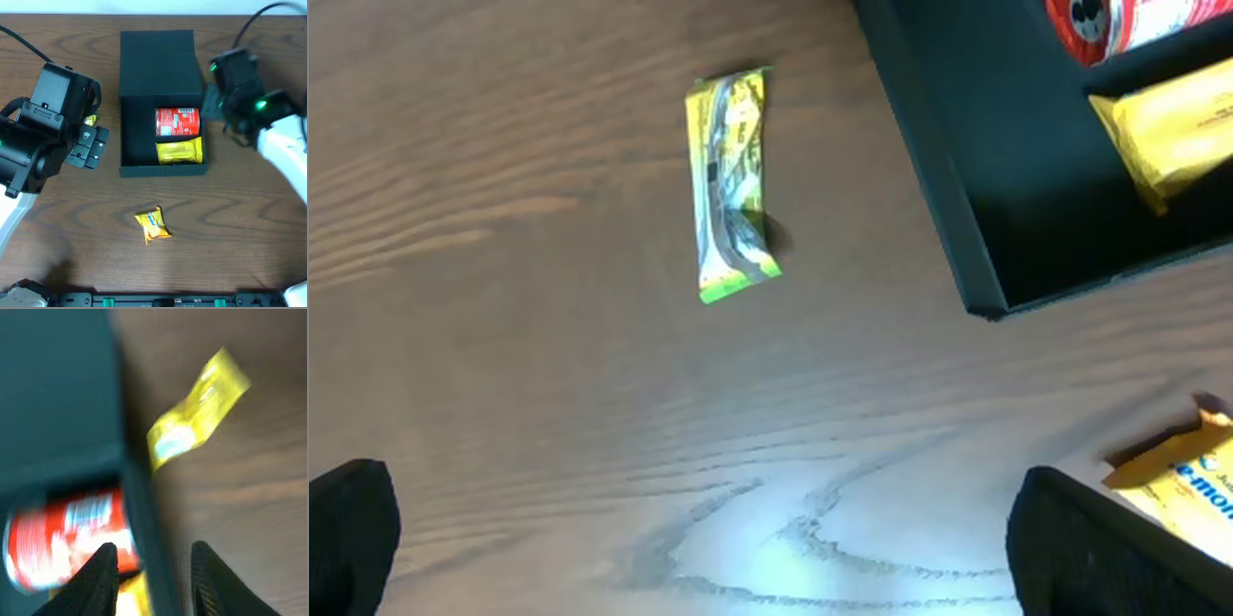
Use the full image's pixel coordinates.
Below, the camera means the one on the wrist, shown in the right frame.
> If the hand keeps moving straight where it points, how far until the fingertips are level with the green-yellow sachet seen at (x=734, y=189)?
Approx. 0.265 meters
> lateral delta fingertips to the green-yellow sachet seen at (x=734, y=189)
0.020 meters to the right
